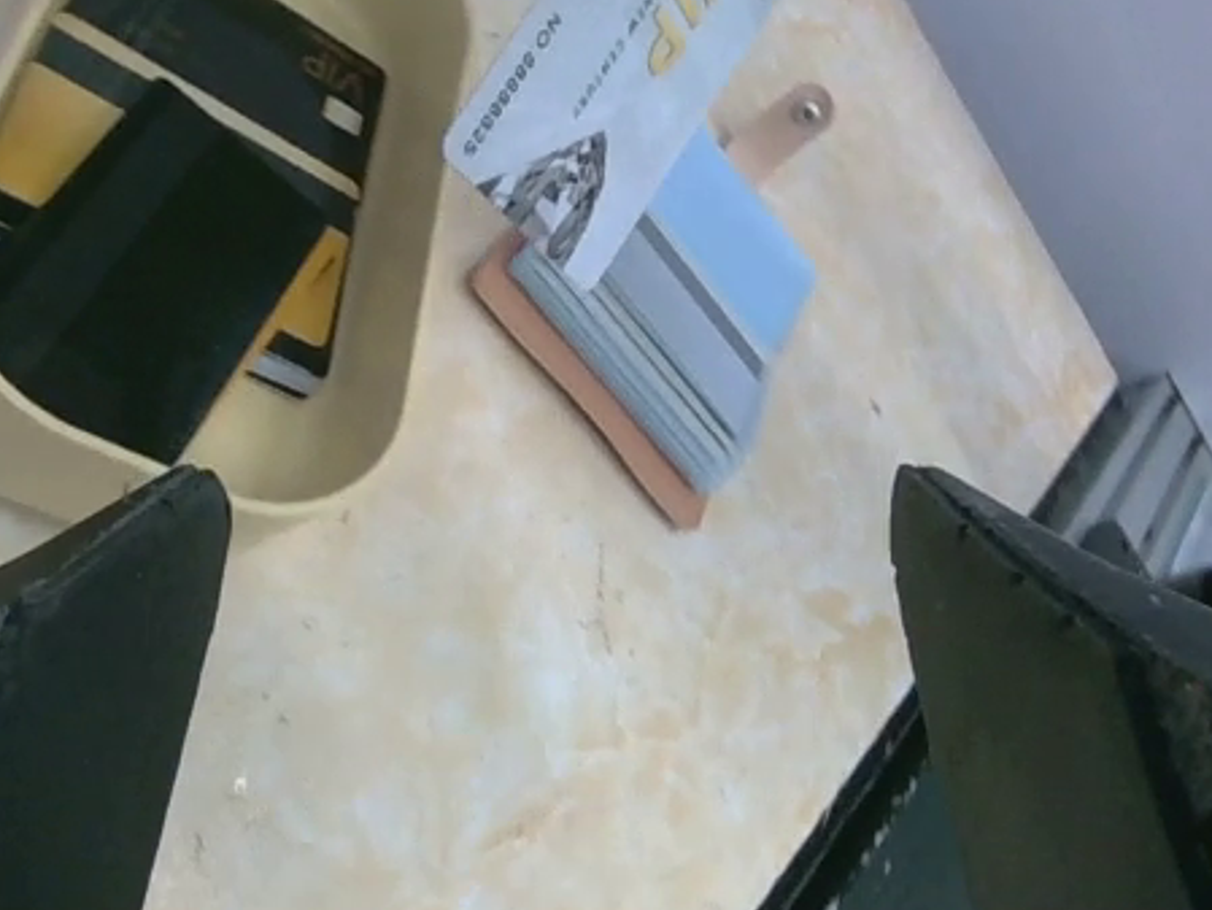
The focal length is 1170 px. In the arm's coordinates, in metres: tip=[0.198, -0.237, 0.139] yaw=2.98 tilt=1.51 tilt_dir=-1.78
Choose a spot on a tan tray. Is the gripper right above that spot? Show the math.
Tan tray: pixel (414, 247)
Where the gripper would land: (151, 735)
Gap right in the image ≈ 0.028 m
Gap up in the image ≈ 0.117 m
Image right, in the arm's axes = (cos(yaw), sin(yaw)) = (cos(2.98), sin(2.98)) = (-0.987, 0.161)
Image up, in the arm's axes = (-sin(yaw), cos(yaw)) = (-0.161, -0.987)
Move = gap right * image right + gap up * image up = 0.028 * (-0.987, 0.161) + 0.117 * (-0.161, -0.987) = (-0.046, -0.111) m
Target = tip + move = (0.198, -0.237) + (-0.046, -0.111) = (0.152, -0.348) m
Length of the move = sqrt((-0.046)^2 + (-0.111)^2) = 0.120 m
Lined up (within 0.02 m)? 0.120 >= 0.02, so no
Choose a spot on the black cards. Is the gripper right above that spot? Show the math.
Black cards: pixel (147, 265)
Where the gripper would land: (151, 735)
Gap right in the image ≈ -0.029 m
Gap up in the image ≈ 0.092 m
Image right, in the arm's axes = (cos(yaw), sin(yaw)) = (cos(2.98), sin(2.98)) = (-0.987, 0.161)
Image up, in the arm's axes = (-sin(yaw), cos(yaw)) = (-0.161, -0.987)
Move = gap right * image right + gap up * image up = -0.029 * (-0.987, 0.161) + 0.092 * (-0.161, -0.987) = (0.014, -0.095) m
Target = tip + move = (0.198, -0.237) + (0.014, -0.095) = (0.212, -0.332) m
Length of the move = sqrt(0.014^2 + (-0.095)^2) = 0.096 m
Lined up (within 0.02 m)? 0.096 >= 0.02, so no
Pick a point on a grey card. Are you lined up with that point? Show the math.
Grey card: pixel (606, 63)
Where the gripper would land: (151, 735)
Gap right in the image ≈ 0.001 m
Gap up in the image ≈ 0.074 m
Image right, in the arm's axes = (cos(yaw), sin(yaw)) = (cos(2.98), sin(2.98)) = (-0.987, 0.161)
Image up, in the arm's axes = (-sin(yaw), cos(yaw)) = (-0.161, -0.987)
Move = gap right * image right + gap up * image up = 0.001 * (-0.987, 0.161) + 0.074 * (-0.161, -0.987) = (-0.013, -0.073) m
Target = tip + move = (0.198, -0.237) + (-0.013, -0.073) = (0.185, -0.310) m
Length of the move = sqrt((-0.013)^2 + (-0.073)^2) = 0.074 m
Lined up (within 0.02 m)? 0.074 >= 0.02, so no
